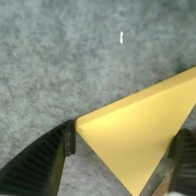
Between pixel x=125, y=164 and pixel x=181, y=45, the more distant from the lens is pixel x=125, y=164.
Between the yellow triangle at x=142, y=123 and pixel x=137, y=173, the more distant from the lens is pixel x=137, y=173.
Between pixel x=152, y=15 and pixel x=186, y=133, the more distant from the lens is pixel x=186, y=133.
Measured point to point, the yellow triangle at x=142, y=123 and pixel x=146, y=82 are 23 mm apart.
